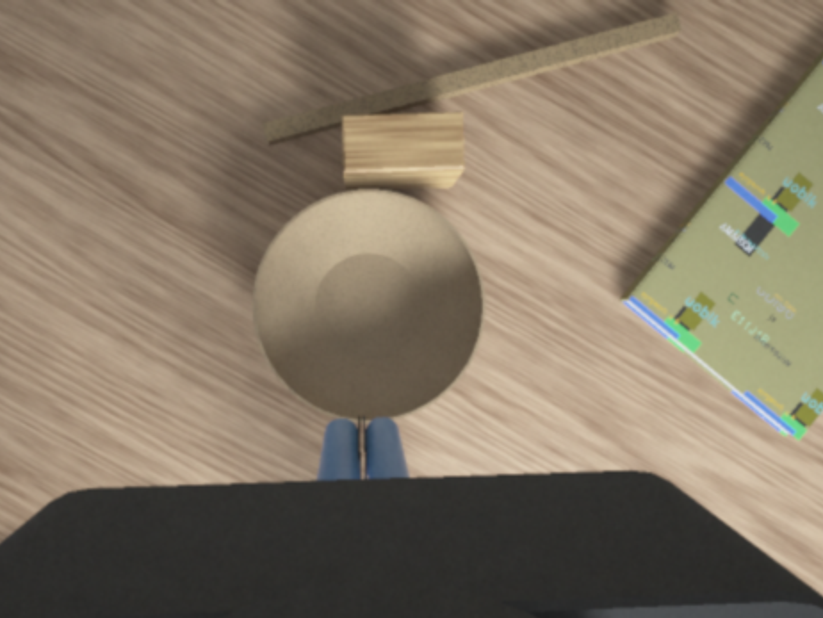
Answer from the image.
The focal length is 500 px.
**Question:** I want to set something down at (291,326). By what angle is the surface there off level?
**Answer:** 37°.

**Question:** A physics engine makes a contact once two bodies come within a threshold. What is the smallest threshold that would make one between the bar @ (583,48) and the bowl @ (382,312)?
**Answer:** 5.8 centimeters.

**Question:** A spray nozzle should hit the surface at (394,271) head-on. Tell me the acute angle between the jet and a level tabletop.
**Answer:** 88°.

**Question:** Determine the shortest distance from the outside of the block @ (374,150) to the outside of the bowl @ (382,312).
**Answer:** 0.9 centimeters.

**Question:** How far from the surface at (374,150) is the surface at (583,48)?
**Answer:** 16.5 centimeters.

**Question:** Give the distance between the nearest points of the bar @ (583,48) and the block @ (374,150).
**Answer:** 1.0 centimeters.

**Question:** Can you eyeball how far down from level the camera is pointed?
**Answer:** 84°.

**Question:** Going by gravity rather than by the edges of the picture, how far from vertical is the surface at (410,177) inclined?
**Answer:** 1°.

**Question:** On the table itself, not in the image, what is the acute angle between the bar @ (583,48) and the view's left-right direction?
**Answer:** 15°.

